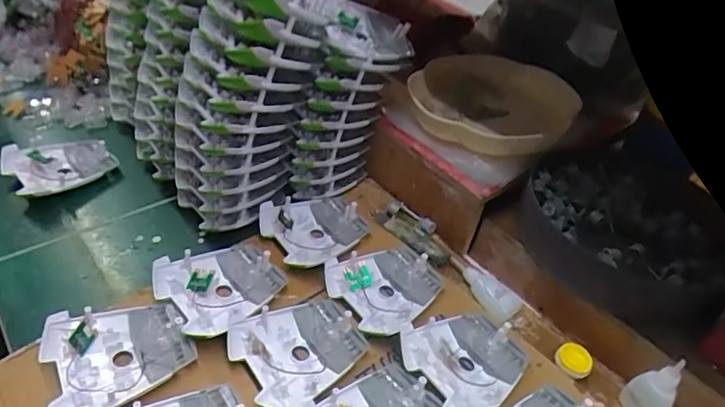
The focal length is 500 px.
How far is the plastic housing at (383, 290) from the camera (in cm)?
50.8
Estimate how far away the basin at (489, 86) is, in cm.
61.7
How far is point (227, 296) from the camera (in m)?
0.461
